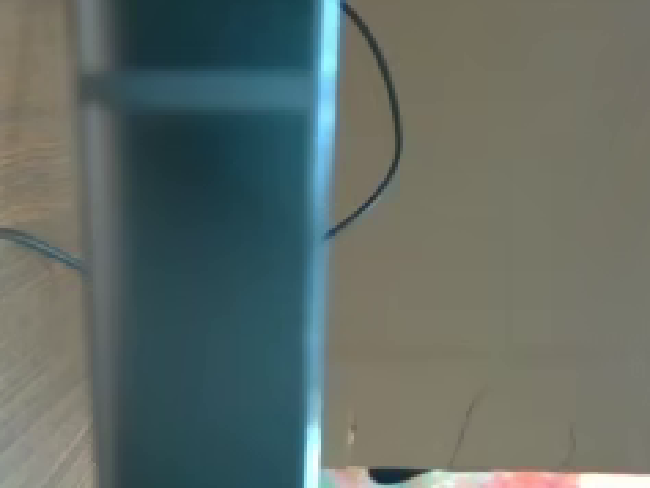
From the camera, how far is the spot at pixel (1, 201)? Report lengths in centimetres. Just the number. 34.9
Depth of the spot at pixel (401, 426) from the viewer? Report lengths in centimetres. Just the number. 91.5
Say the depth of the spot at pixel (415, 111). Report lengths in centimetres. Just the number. 83.0
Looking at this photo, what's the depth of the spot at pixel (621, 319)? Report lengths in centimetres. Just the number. 87.2
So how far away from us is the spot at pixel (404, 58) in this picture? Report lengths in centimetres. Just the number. 81.9
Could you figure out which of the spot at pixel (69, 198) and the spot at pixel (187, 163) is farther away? spot at pixel (69, 198)
